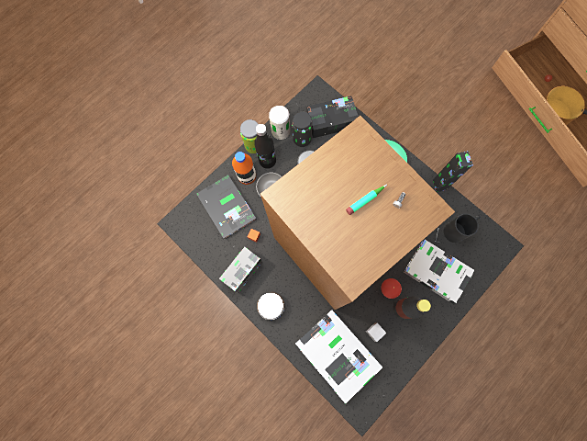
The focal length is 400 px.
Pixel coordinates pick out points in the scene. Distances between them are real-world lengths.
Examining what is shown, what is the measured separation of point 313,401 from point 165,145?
157.9 cm

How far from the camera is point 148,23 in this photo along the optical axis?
2479mm

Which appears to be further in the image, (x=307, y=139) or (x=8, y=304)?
(x=8, y=304)

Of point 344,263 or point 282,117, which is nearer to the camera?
point 344,263

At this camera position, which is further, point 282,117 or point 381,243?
point 282,117

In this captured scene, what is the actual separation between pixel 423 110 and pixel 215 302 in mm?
1580

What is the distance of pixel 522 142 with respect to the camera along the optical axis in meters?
2.219

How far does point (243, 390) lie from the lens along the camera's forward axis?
192.0cm

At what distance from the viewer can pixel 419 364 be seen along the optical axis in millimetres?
1194

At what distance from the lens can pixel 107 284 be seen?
2067 mm

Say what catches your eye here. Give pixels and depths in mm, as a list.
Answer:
- box (240, 269): 1207 mm
- bottle (411, 307): 1071 mm

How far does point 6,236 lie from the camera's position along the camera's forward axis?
214.5 centimetres

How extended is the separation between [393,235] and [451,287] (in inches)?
19.93

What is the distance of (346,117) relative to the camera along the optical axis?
1.344 meters

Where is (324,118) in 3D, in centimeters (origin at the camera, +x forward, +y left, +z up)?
(134.5, -10.5, 34.8)

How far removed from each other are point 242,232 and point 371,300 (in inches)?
18.45

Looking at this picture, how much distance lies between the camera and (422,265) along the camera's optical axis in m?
1.241

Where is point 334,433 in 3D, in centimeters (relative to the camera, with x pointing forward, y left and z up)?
(186.4, -19.3, -100.2)
